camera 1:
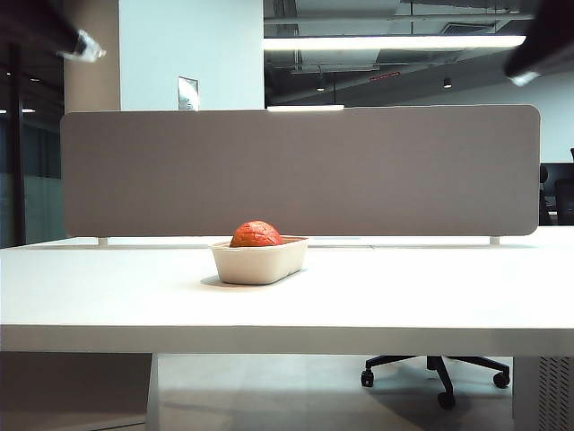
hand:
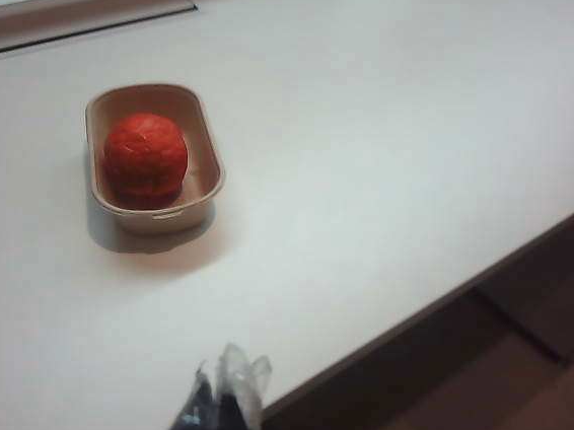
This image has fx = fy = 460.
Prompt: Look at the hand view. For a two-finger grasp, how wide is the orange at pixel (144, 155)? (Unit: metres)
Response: 0.069 m

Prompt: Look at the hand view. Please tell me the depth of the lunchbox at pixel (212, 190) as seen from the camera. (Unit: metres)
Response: 0.381 m

